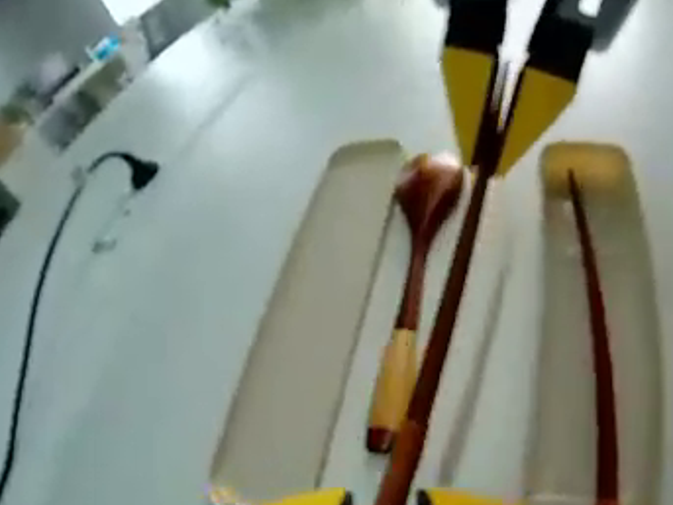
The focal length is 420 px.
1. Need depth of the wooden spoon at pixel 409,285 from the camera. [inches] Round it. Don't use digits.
Eight inches
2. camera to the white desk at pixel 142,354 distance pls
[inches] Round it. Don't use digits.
Ten inches
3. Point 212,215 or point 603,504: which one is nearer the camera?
Point 603,504
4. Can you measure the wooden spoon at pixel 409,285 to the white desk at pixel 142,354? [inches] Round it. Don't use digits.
Seven inches
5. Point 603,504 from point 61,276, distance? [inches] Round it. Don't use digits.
Nineteen inches
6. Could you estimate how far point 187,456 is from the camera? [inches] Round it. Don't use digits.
Seven inches
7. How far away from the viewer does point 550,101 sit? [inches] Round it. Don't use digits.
Five inches
